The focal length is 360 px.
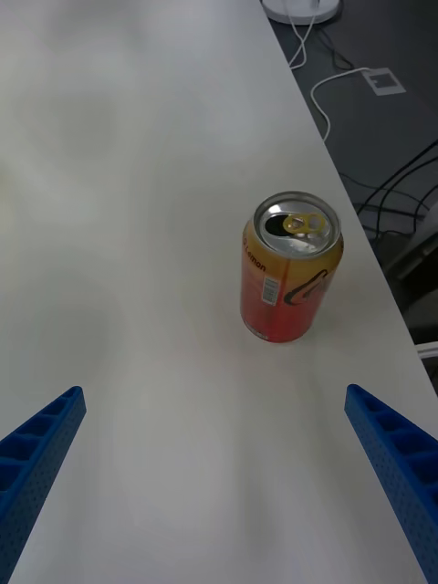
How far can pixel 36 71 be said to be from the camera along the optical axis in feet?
1.82

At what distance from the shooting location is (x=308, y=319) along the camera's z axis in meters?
0.29

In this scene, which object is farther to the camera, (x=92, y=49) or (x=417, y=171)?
(x=417, y=171)

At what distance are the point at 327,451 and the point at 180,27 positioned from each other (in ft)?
2.24

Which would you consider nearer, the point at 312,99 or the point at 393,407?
the point at 393,407

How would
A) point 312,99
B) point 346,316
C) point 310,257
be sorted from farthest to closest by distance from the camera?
1. point 312,99
2. point 346,316
3. point 310,257

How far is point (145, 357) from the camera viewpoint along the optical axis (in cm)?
31.6

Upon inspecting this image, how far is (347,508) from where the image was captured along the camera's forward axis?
25.2 centimetres

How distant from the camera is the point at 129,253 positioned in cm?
37.4

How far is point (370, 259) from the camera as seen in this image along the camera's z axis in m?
0.36

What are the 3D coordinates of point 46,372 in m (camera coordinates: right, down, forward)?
(-0.151, 0.069, 0.313)

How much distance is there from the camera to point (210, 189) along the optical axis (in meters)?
0.42

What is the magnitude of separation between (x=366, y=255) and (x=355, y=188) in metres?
1.23

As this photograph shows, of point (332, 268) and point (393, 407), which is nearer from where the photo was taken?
point (332, 268)

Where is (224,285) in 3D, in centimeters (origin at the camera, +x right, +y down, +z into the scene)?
(0.7, -0.9, 35.1)

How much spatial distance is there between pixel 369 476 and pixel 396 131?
69.11 inches

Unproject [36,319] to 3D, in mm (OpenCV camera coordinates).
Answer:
(-173, 25, 339)

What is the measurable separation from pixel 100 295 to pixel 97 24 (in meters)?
0.56

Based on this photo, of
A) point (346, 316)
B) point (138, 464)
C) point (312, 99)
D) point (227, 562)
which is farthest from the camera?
point (312, 99)

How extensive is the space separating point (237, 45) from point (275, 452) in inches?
23.80

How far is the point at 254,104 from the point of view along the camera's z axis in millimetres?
497

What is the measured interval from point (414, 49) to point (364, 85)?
44.3 cm

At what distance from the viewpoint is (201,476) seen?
0.27 meters
